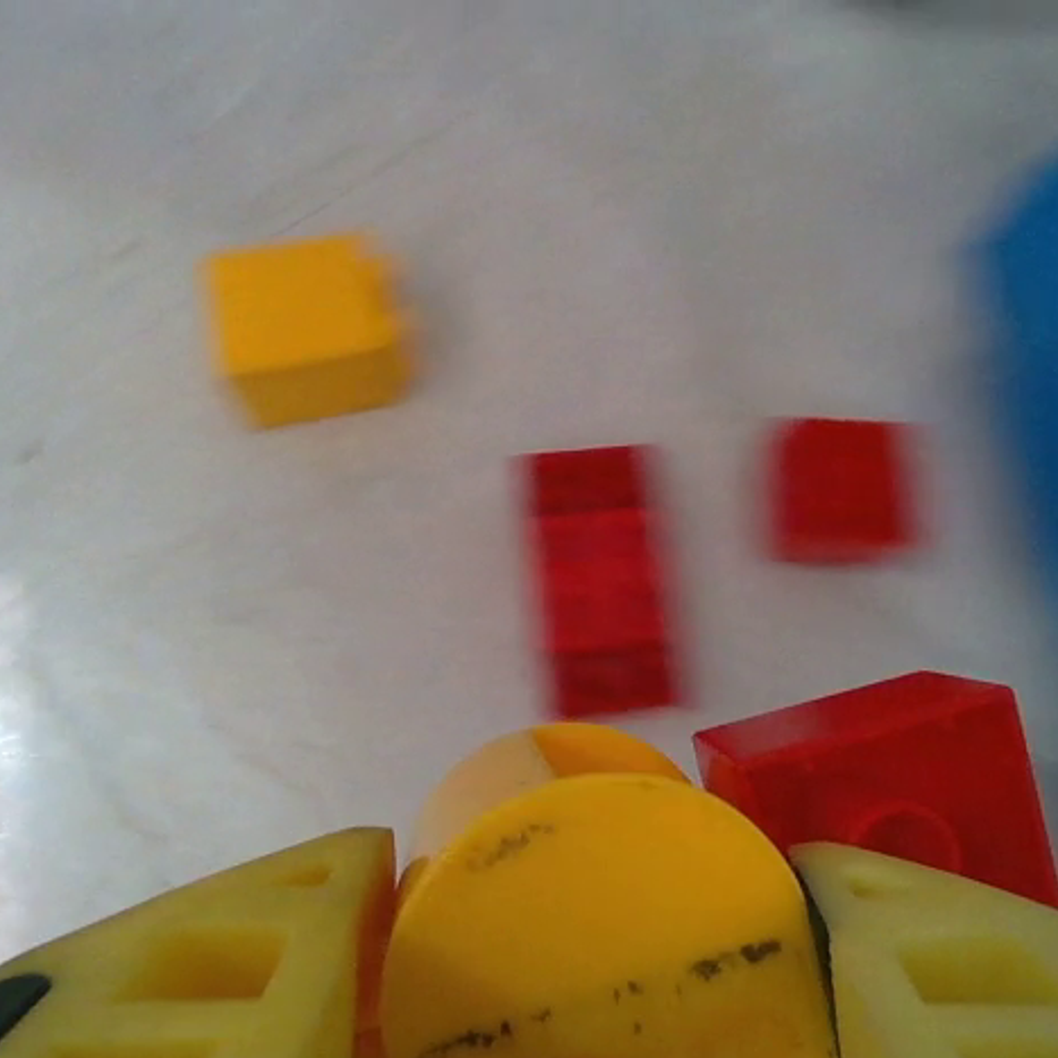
Input: After mirroring the image left-to-right, would the yellow brick at pixel (304, 327) sit to the left or right of the square red brick at pixel (841, 488)?
Output: right
Input: Scanning the image like a line of Arabic text, which would you come to first, the yellow round lego at pixel (592, 907) or the yellow brick at pixel (304, 327)?
Output: the yellow round lego
Input: Suppose the yellow round lego at pixel (592, 907) is moved to where the square red brick at pixel (841, 488) now sits. Which way does it go in the image, right or left?
Output: right
Input: In image coordinates where y increases downward, which object has the smaller y value: the square red brick at pixel (841, 488) or the yellow brick at pixel (304, 327)?
Output: the yellow brick
Input: Moving the yellow round lego at pixel (592, 907) and the square red brick at pixel (841, 488) only sideways so that one eclipses the other as seen from the camera, which does the eclipsing, the square red brick at pixel (841, 488) or the yellow round lego at pixel (592, 907)?
Output: the yellow round lego
Input: Assuming identical actual sizes, which would cover fewer pixels: the yellow round lego at pixel (592, 907) or the yellow brick at pixel (304, 327)?
Output: the yellow brick
